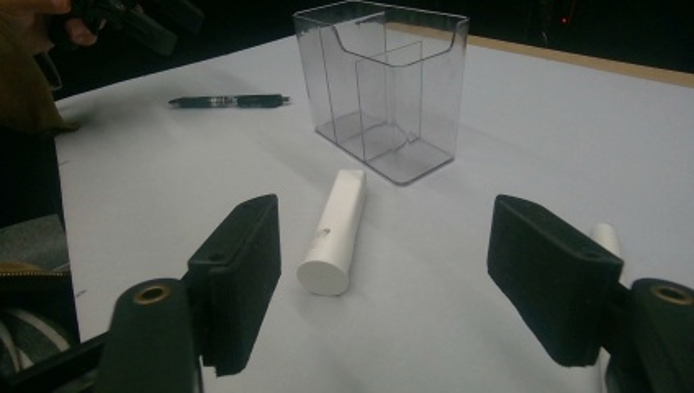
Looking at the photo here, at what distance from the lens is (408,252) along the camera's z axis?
0.675 feet

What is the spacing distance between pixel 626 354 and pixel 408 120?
0.604 ft

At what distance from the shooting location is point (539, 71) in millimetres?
400

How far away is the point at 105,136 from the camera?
373 millimetres

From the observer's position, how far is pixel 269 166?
0.970ft

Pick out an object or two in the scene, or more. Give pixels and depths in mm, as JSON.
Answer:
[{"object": "tube", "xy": [331, 234], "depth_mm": 189}, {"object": "organizer", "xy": [385, 90], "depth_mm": 218}]

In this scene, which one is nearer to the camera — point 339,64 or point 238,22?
point 339,64

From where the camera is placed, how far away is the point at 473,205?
0.23 metres

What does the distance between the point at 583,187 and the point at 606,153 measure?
0.172 feet

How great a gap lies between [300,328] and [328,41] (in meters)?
0.19

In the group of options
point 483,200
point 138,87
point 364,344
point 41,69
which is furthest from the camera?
point 138,87

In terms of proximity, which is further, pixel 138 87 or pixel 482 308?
pixel 138 87

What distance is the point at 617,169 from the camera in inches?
9.77

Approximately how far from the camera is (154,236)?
23.9 centimetres

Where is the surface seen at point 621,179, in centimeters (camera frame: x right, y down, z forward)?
(18.6, -1.1, 23.9)

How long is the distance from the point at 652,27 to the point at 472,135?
1.77 metres

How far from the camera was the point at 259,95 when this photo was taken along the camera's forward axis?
1.299ft

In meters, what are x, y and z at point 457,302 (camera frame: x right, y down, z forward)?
(0.055, 0.053, 0.176)
